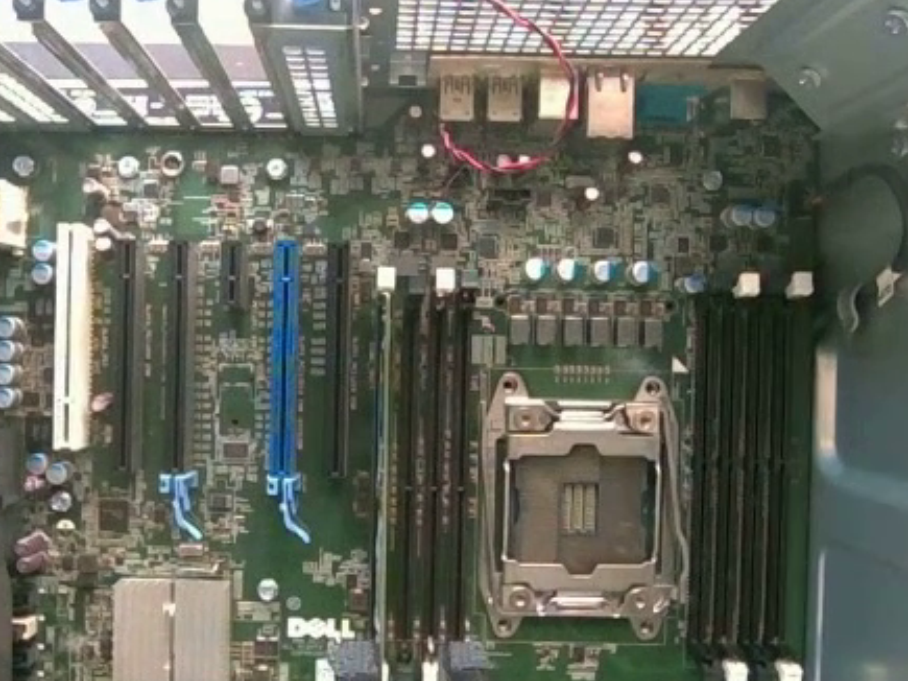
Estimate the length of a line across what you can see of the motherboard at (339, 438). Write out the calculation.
Real size ≈ 30.8 cm
Edges: (28, 441), (806, 435)
Size in pixels = √((806 - 28)² + (441 - 435)²) = 778 px
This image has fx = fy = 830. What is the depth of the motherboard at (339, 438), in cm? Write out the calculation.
Depth = focal length · real size / size in pixels = 830 · 30.8 / 778 = 32.9 cm
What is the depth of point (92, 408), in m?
0.315
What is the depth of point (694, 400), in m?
0.325
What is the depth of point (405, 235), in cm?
32.5
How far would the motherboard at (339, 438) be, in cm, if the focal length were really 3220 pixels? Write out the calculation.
Depth = focal length · real size / size in pixels = 3220 · 30.8 / 778 = 127.5 cm
